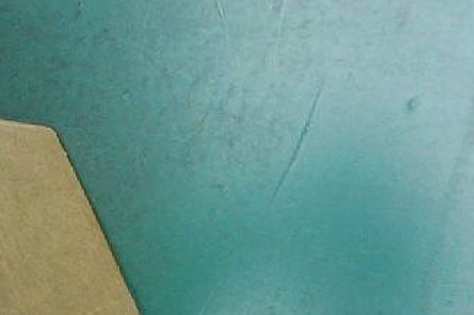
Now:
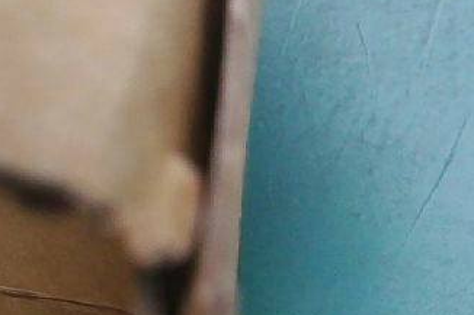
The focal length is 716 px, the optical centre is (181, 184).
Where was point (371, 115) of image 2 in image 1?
[230, 86]
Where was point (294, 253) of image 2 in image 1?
[160, 227]
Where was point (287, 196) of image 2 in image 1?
[151, 170]
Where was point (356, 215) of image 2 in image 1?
[219, 187]
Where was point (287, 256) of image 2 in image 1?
[153, 230]
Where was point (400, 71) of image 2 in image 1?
[256, 41]
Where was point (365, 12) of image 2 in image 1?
out of view
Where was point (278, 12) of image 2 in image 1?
out of view
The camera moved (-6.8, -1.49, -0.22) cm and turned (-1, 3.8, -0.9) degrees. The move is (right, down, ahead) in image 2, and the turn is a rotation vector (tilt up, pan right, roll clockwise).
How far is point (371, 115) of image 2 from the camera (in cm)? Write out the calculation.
Same point in image 1: (230, 86)
Lens distortion: small
Corrected for the turn = (230, 86) rotated by (1, -3.8, 0.9) degrees = (184, 74)
Disparity in x = 184 − 371 = -187 px
Pixels from centre = 184 − 181 = 3 px
Depth = (focal length × move right − pixels from centre × move ahead) ÷ disparity = (716 × (-6.8) − 3 × (-0.22)) ÷ (-187) = (-4868.8 − (-0.66)) ÷ (-187) = -4868.14 ÷ (-187) = 26.0 cm
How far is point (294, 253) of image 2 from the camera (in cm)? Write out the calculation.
Same point in image 1: (160, 227)
Lens distortion: small
Corrected for the turn = (160, 227) rotated by (1, -3.8, 0.9) degrees = (112, 214)
Disparity in x = 112 − 294 = -182 px
Pixels from centre = 112 − 181 = -69 px
Depth = (focal length × move right − pixels from centre × move ahead) ÷ disparity = (716 × (-6.8) − (-69) × (-0.22)) ÷ (-182) = (-4868.8 − 15.18) ÷ (-182) = -4883.98 ÷ (-182) = 26.8 cm
